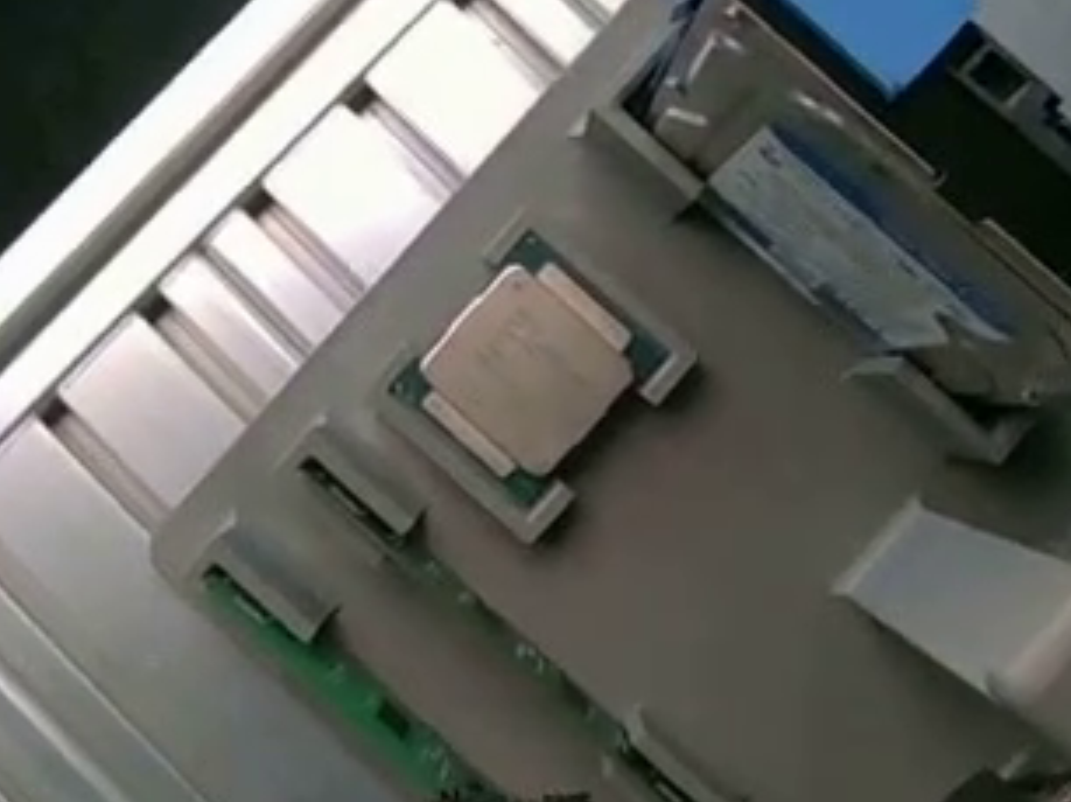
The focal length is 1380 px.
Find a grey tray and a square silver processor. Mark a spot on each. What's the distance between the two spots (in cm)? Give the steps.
Grey tray: pixel (736, 555), depth ≈ 35.7 cm
Square silver processor: pixel (533, 362), depth ≈ 34.8 cm
Difference in the image plane ≈ 7.3 cm
Depth difference = 35.7 - 34.8 = 0.9 cm
Distance = √(difference in the image plane² + depth difference²) = √(7.3² + 0.9²) = 7.4 cm
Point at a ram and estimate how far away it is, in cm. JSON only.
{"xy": [393, 698], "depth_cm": 35.7}
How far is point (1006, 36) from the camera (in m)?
0.365
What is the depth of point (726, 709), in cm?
35.5
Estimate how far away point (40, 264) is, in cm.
37.7
